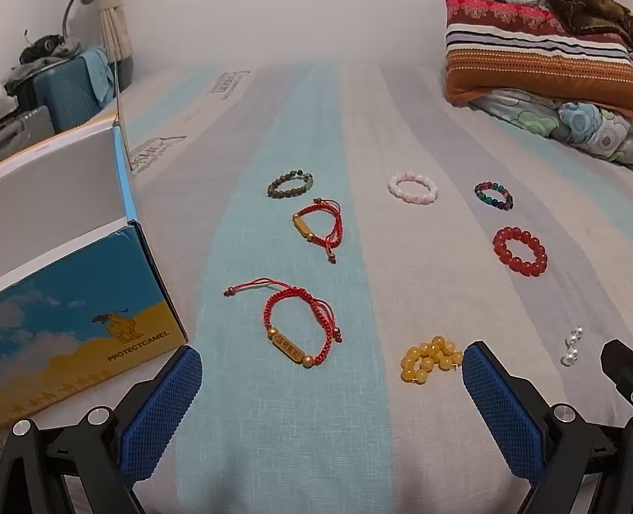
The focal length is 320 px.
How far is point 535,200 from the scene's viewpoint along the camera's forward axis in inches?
15.96

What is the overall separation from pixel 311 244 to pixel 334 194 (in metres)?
0.10

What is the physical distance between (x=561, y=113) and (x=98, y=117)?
1411 millimetres

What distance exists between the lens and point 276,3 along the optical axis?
3.126 ft

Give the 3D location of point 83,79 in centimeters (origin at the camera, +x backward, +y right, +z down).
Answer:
(-81.7, -86.8, -65.1)

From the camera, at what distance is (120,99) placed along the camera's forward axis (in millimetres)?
922

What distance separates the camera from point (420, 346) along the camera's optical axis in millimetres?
228

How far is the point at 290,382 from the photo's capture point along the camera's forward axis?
21.2 cm

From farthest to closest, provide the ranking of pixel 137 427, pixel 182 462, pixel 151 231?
pixel 151 231 → pixel 182 462 → pixel 137 427

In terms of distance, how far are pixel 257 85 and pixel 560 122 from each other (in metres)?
0.94

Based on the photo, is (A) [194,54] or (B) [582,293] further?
(A) [194,54]

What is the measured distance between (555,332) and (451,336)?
0.11 metres

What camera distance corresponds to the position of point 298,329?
0.802 ft

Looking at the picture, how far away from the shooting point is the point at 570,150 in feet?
2.16

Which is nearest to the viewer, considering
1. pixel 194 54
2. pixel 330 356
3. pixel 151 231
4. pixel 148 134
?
pixel 330 356

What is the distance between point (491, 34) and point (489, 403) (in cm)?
105.7

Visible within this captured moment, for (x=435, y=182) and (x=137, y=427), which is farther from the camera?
(x=435, y=182)

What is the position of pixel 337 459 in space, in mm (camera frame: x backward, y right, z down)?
(-172, 12, 126)

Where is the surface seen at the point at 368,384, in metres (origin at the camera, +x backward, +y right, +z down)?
(-0.209, 0.035, 0.088)

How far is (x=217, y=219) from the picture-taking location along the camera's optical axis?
0.35 metres

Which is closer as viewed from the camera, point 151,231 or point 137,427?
point 137,427

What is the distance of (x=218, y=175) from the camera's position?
1.451 ft

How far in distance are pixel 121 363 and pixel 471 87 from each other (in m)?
1.03
